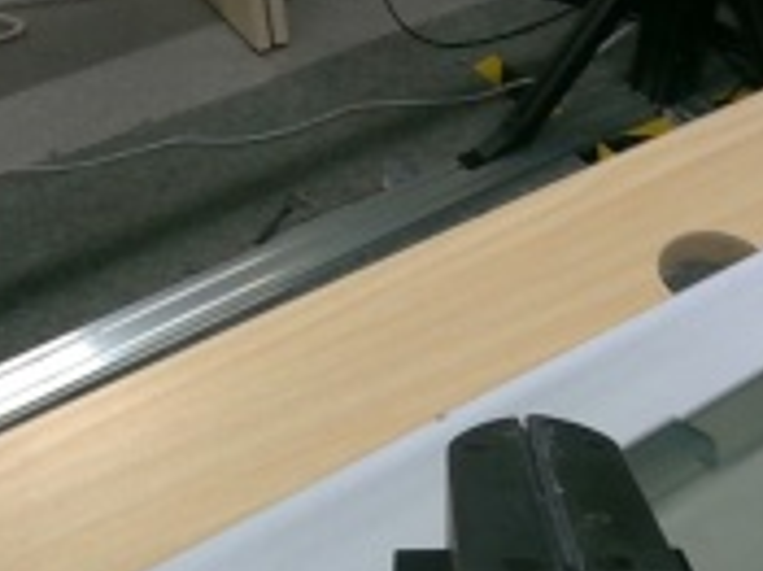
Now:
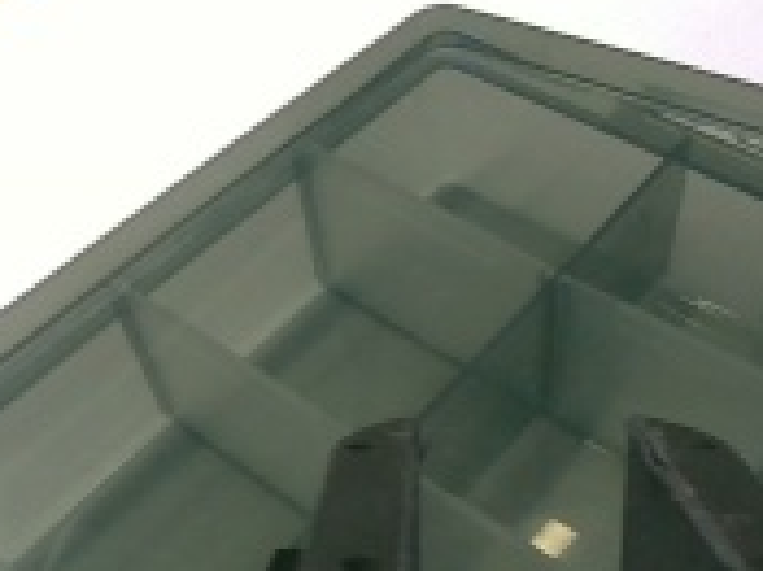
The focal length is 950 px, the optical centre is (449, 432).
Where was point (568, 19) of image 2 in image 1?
out of view
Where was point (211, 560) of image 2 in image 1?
out of view
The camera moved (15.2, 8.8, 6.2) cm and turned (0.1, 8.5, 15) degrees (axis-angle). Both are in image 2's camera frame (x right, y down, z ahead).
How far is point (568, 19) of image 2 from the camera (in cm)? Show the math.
Same point in image 1: out of view, so can't triangulate
Depth: about 29.1 cm
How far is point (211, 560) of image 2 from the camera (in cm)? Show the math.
Same point in image 1: out of view, so can't triangulate
Depth: about 18.3 cm
